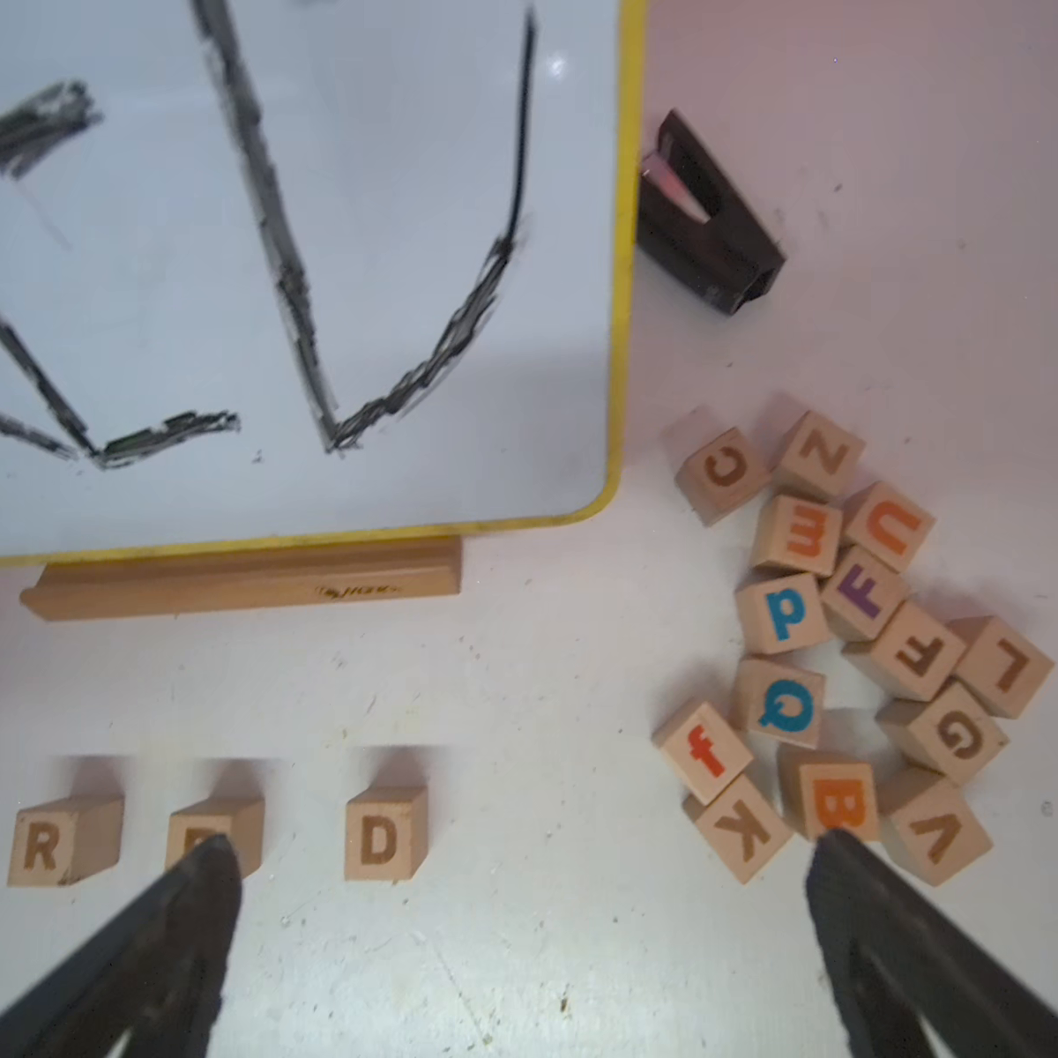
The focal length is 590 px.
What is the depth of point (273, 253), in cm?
17.4
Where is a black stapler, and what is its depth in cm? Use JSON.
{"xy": [711, 244], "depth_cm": 31.1}
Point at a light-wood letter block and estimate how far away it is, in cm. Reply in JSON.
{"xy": [387, 835], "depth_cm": 25.9}
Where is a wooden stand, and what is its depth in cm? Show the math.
Position in the image: (398, 567)
Edge pixels: (20, 595), (461, 565)
Size in the image = √((461 - 20)² + (595 - 565)²) = 442 px
Actual size ≈ 19.9 cm
Distance from the camera = focal length × actual size / size in the image = 590 × 19.9 / 442 = 26.6 cm
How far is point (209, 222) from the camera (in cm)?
16.7
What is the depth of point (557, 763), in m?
0.29
